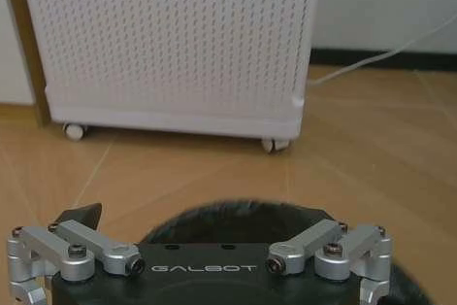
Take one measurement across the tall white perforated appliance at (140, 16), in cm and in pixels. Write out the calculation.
Real size ≈ 53.4 cm
Edges: (32, 16), (313, 16)
Apparent size = 313 - 32 = 281 px
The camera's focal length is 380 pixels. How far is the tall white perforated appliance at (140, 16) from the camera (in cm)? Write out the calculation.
Distance from the camera = focal length · real size / apparent size = 380 · 53.4 / 281 = 72.2 cm
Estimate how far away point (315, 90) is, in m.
1.078
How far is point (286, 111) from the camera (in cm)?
75.1
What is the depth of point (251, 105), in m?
0.760
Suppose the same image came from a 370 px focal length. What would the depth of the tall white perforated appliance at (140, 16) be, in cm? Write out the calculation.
Distance from the camera = focal length · real size / apparent size = 370 · 53.4 / 281 = 70.3 cm
